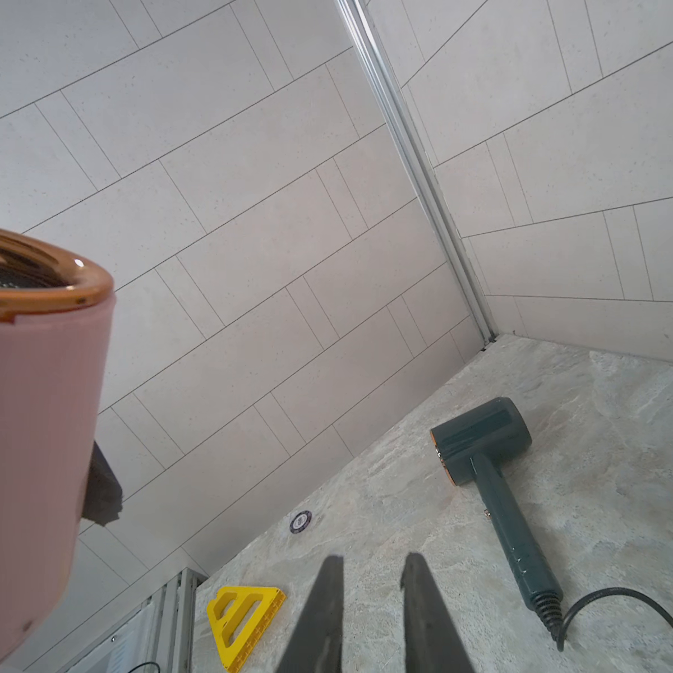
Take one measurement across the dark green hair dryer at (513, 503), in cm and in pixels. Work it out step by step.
Physical size: about 21.6 cm
Edge pixels: (468, 411), (561, 601)
Apparent size = sqrt((561 - 468)^2 + (601 - 411)^2) = 212 px
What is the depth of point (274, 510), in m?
0.74
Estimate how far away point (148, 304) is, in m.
0.61
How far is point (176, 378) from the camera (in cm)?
64.3
